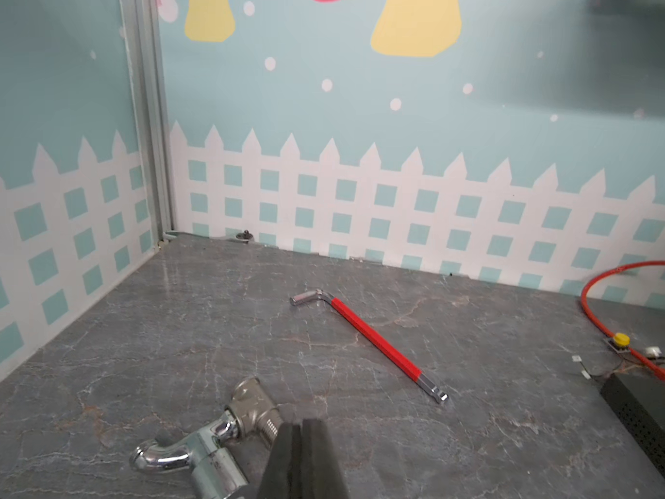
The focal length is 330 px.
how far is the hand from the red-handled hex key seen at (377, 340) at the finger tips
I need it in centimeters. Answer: 26 centimeters
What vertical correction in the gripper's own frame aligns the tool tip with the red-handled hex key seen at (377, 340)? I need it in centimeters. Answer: 14 centimeters down
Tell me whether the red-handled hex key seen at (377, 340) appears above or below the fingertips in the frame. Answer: above
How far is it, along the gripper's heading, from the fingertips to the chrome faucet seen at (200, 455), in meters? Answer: 0.07 meters
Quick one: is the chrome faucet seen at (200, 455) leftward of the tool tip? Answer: yes
